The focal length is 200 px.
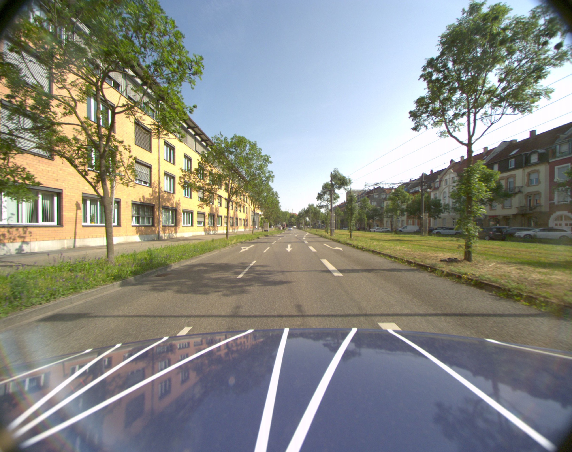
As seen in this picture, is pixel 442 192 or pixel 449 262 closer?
pixel 449 262

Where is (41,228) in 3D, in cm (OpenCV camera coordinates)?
(-1251, 1, 1022)

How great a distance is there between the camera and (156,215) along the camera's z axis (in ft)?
61.7

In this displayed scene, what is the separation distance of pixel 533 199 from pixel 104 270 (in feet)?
167

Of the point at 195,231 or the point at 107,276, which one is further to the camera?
the point at 195,231

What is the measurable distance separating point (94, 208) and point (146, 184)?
17.8ft

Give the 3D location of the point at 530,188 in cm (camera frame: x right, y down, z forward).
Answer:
(3812, -629, 3150)

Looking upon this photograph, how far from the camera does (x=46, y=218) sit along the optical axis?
1157cm

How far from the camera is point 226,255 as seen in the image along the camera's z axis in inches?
472

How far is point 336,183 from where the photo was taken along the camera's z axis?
18704mm

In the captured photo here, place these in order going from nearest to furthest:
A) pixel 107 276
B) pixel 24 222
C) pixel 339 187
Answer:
pixel 107 276
pixel 24 222
pixel 339 187

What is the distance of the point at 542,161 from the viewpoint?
29.6m

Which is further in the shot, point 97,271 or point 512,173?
point 512,173

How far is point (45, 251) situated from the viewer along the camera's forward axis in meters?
10.3

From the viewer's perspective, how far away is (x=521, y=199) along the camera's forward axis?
107 ft

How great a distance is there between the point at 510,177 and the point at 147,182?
2098 inches

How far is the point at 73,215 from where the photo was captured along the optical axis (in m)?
11.6

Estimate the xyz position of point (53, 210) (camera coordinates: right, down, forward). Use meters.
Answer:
(-12.77, -0.98, 10.99)

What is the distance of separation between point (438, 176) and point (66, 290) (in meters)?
70.1

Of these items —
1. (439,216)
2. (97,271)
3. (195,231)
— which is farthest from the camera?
(439,216)

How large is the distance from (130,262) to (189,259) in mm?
2224

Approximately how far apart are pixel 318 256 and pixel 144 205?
1592 cm

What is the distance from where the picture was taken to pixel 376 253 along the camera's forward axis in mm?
10332
